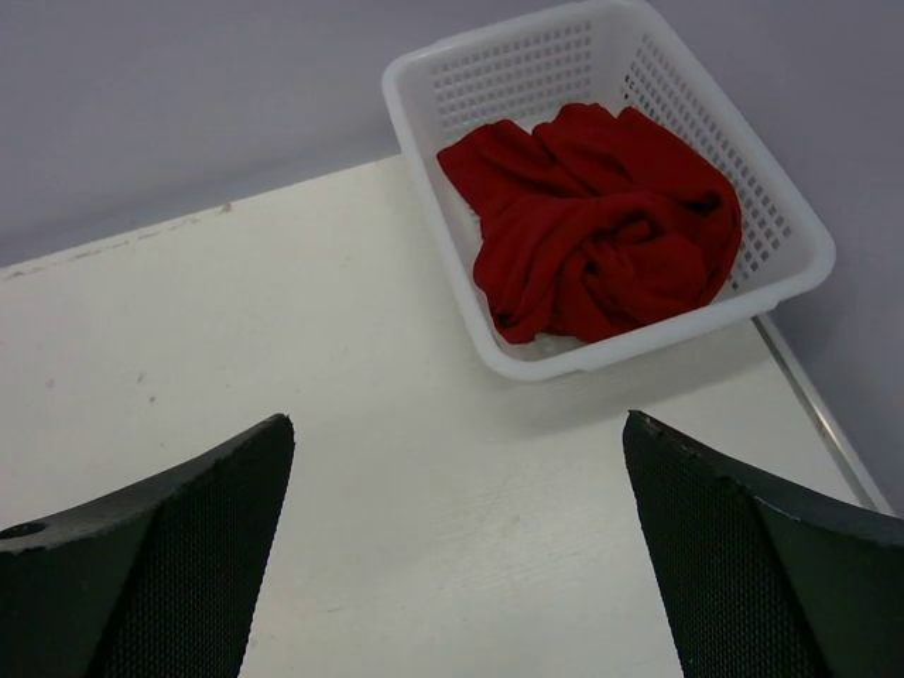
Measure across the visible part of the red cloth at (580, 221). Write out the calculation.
Actual span: about 20.8 cm
Endpoints: (481, 251), (724, 178)
Span in the image = sqrt((724 - 481)^2 + (251 - 178)^2) = 254 px
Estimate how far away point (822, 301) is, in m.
0.46
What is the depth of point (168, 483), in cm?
9.8
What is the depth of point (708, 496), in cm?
10.2
